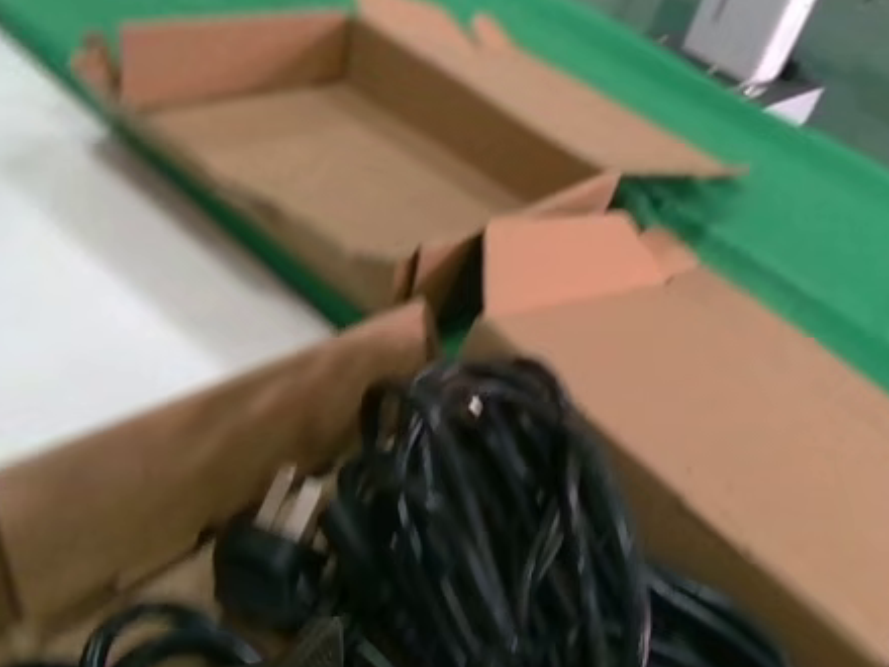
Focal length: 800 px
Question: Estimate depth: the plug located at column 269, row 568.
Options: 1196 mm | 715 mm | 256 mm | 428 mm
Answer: 256 mm

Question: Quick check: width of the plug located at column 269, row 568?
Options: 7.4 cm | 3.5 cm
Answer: 3.5 cm

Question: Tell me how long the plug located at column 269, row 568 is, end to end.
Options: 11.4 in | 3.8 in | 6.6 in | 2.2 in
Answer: 2.2 in

